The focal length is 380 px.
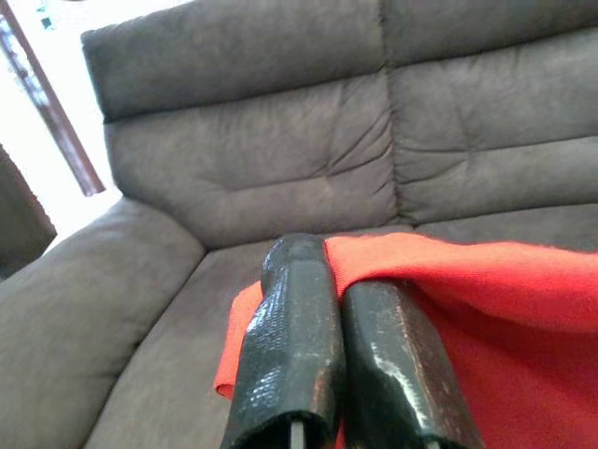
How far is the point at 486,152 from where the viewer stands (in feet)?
2.441

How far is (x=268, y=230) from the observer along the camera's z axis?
32.89 inches

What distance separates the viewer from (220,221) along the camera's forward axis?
0.849 meters

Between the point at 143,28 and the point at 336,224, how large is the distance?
58.0 cm

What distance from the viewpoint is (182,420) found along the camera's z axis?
47.6 centimetres

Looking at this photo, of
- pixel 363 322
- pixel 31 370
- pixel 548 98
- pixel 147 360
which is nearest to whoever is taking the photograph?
pixel 363 322

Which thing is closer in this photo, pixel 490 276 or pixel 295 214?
pixel 490 276

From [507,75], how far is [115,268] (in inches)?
31.81

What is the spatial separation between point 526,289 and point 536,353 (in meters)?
0.022

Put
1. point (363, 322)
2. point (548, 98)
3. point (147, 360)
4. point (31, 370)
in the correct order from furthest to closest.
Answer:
point (548, 98)
point (147, 360)
point (31, 370)
point (363, 322)

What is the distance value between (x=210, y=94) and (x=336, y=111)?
0.900 feet

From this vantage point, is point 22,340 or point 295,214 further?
point 295,214

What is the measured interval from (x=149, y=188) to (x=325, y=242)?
2.813 ft

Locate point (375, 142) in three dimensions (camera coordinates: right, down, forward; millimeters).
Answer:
(149, -167, 792)

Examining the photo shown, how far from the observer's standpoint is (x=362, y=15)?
728mm

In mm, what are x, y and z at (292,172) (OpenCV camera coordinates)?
(-22, -107, 812)

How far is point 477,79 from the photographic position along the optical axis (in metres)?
0.726

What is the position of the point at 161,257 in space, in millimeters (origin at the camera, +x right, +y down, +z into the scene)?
(-287, 70, 768)

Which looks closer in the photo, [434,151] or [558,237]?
[558,237]

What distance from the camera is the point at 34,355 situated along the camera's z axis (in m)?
0.500

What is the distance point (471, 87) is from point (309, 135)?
32.6 centimetres

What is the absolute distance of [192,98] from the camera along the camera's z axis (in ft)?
2.722

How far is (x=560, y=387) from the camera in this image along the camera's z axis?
3.43 inches
